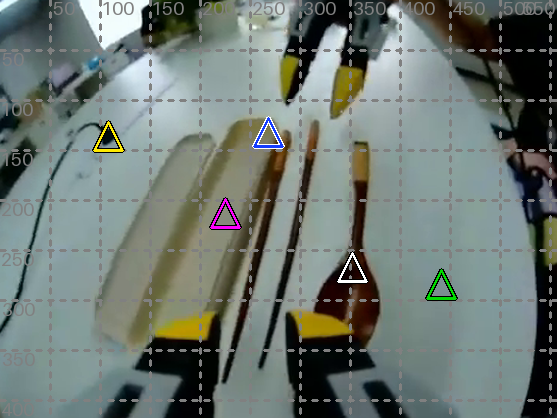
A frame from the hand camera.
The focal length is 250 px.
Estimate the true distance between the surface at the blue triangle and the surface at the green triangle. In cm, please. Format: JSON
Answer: {"answer_cm": 21}
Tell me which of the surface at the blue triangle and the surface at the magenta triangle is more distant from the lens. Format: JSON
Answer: {"answer": "surface at the blue triangle"}
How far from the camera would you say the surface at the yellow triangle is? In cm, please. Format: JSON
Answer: {"answer_cm": 36}
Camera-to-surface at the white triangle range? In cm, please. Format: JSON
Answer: {"answer_cm": 15}
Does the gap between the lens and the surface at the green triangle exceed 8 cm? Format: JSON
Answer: {"answer": true}
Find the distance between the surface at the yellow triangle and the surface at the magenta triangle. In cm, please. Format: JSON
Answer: {"answer_cm": 33}
